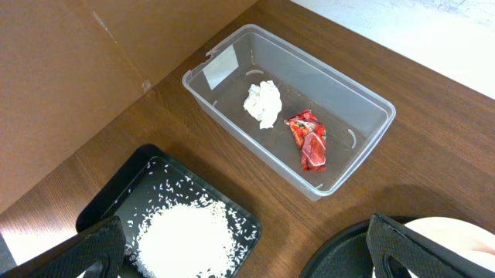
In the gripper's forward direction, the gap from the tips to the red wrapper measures 340 mm.
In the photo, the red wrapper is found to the right of the gripper.
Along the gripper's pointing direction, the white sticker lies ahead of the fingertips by 446 mm.
